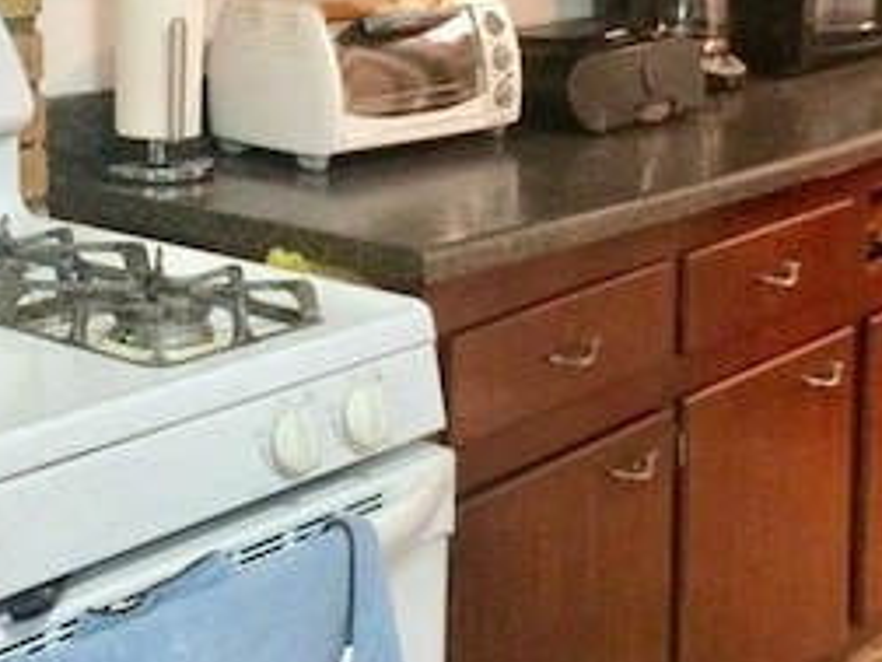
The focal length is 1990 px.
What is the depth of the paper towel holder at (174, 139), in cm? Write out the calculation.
Endpoints: (186, 18), (120, 181)
Actual span ≈ 21.1 cm
Span in pixels = √((186 − 120)² + (181 − 18)²) = 176 px
Distance = focal length × actual span / span in pixels = 1990 × 21.1 / 176 = 238.6 cm
